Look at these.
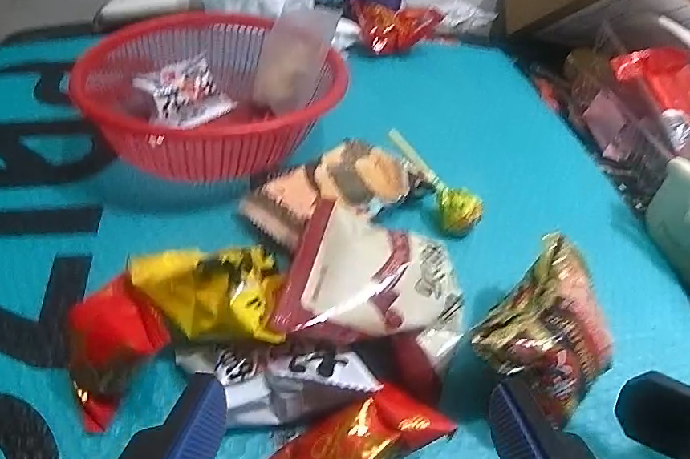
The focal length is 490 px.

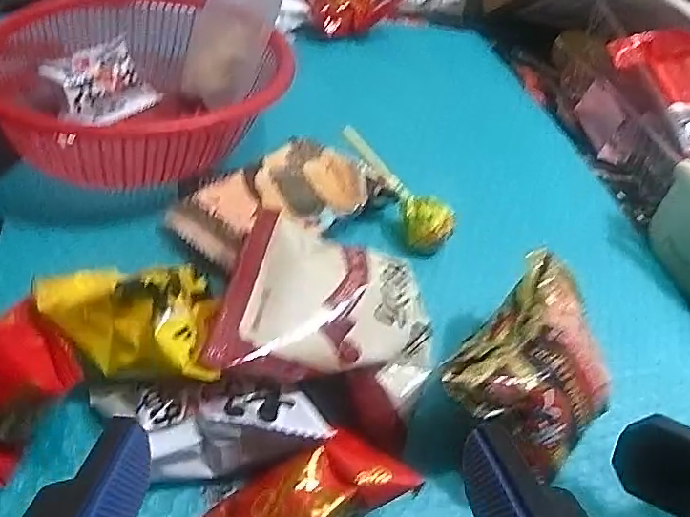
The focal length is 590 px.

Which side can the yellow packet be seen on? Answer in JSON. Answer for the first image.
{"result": "left"}
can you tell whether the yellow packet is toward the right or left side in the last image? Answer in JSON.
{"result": "left"}
